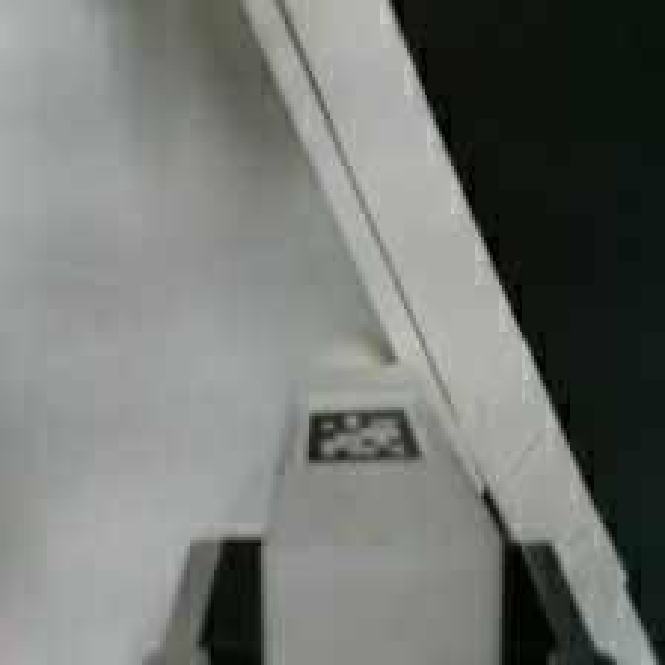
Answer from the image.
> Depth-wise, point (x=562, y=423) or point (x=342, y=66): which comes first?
point (x=342, y=66)
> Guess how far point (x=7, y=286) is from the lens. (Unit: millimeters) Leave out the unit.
140
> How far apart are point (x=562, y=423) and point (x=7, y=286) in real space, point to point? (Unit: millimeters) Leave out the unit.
173
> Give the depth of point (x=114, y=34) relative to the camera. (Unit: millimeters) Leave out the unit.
133
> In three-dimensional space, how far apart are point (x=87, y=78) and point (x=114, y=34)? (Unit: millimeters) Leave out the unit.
11
